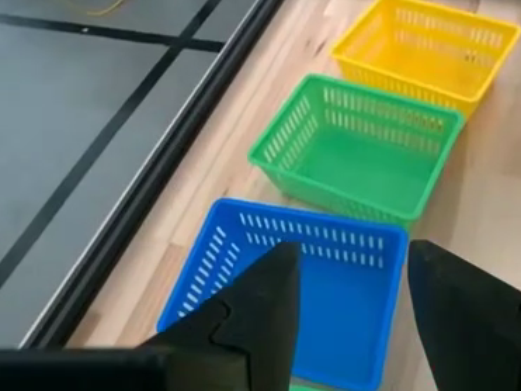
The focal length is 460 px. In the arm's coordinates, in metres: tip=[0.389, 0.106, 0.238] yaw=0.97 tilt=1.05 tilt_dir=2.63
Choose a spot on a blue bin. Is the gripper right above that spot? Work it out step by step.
Blue bin: at (354, 249)
Where the gripper would land: below the picture
Offset right in the picture ≈ -0.012 m
Offset up in the picture ≈ 0.132 m
Picture right, in the arm's axes = (cos(yaw), sin(yaw)) = (cos(0.97), sin(0.97)) = (0.565, 0.825)
Picture up, in the arm's axes = (-sin(yaw), cos(yaw)) = (-0.825, 0.565)
Move = offset right * picture right + offset up * picture up = -0.012 * (0.565, 0.825) + 0.132 * (-0.825, 0.565) = (-0.116, 0.065) m
New position = tip + move = (0.389, 0.106) + (-0.116, 0.065) = (0.273, 0.171) m
Length of the move = sqrt((-0.116)^2 + 0.065^2) = 0.133 m
Lined up (within 0.02 m)? 0.133 >= 0.02, so no
